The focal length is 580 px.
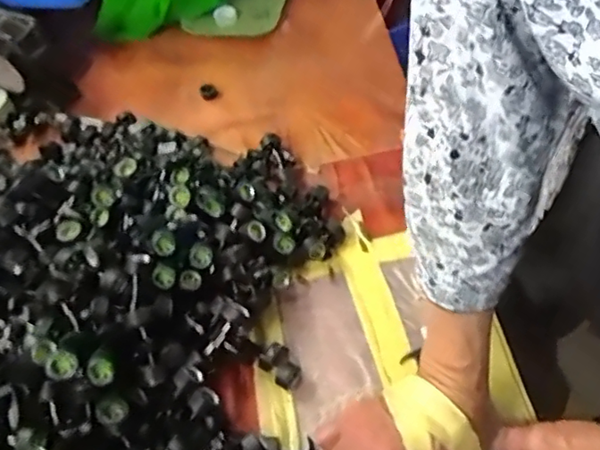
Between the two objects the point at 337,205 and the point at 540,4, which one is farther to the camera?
the point at 337,205

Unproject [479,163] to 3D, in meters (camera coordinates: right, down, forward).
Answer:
(0.112, -0.038, 0.341)

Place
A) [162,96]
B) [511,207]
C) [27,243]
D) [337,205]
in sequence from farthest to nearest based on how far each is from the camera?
[162,96], [337,205], [27,243], [511,207]

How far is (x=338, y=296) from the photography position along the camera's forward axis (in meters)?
0.556

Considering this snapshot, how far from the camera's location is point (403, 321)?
525 mm

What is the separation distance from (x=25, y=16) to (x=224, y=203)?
36.8 centimetres

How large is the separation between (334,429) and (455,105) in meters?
0.266

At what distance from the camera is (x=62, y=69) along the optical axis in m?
0.812

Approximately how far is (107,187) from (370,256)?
10.24 inches

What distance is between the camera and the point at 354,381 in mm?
505

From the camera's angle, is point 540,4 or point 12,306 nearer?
point 540,4

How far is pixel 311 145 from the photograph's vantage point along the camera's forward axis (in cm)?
68.9

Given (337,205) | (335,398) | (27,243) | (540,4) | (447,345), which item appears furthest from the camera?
(337,205)

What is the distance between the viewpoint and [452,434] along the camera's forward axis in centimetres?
40.0

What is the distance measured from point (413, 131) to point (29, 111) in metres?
0.588

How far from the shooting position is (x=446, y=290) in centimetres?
38.8

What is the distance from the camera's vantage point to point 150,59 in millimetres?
821

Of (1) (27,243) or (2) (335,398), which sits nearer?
(2) (335,398)

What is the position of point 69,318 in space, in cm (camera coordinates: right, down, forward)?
(-18.0, 7.3, 51.8)

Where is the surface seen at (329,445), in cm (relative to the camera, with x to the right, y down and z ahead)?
(2.7, 16.4, 44.8)

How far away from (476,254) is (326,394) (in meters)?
0.201

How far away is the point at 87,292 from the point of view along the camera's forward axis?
0.529m

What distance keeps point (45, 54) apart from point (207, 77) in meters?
0.191
